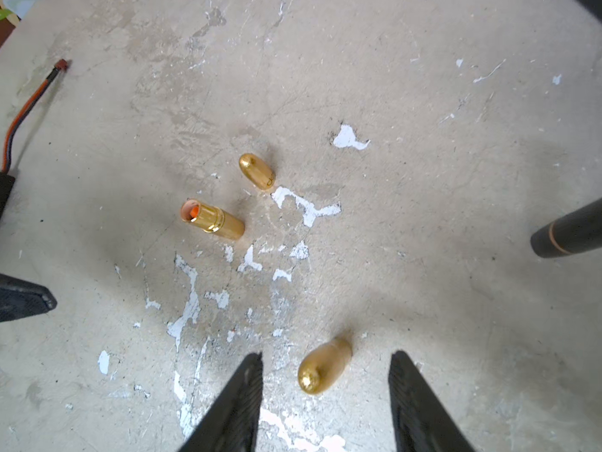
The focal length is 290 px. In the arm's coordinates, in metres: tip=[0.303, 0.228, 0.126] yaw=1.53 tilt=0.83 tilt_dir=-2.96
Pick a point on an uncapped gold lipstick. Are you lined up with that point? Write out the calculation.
Uncapped gold lipstick: pixel (212, 220)
Spot straight below the gripper: (363, 340)
Error right in the image ≈ -0.101 m
Error up in the image ≈ 0.074 m
Image right, in the arm's axes = (cos(yaw), sin(yaw)) = (cos(1.53), sin(1.53)) = (0.041, 0.999)
Image up, in the arm's axes = (-sin(yaw), cos(yaw)) = (-0.999, 0.041)
Move = error right * image right + error up * image up = -0.101 * (0.041, 0.999) + 0.074 * (-0.999, 0.041) = (-0.078, -0.098) m
Goal = tip + move = (0.303, 0.228) + (-0.078, -0.098) = (0.225, 0.130) m
Length of the move = sqrt((-0.078)^2 + (-0.098)^2) = 0.125 m
Lined up (within 0.02 m)? 0.125 >= 0.02, so no
